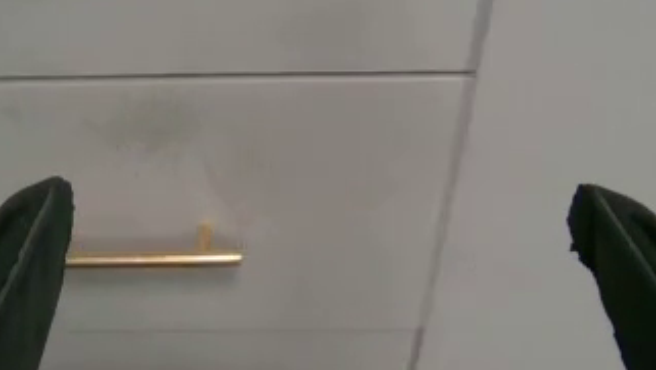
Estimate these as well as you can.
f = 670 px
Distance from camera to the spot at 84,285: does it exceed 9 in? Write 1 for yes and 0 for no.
1
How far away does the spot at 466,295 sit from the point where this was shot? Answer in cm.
Maybe 48.3 cm.
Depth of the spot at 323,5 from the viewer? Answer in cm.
Approximately 32.6 cm.
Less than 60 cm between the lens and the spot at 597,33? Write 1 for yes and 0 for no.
1
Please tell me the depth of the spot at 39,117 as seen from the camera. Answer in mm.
354 mm, roughly.
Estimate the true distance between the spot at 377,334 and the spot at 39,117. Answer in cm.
Straight line: 29.1 cm.
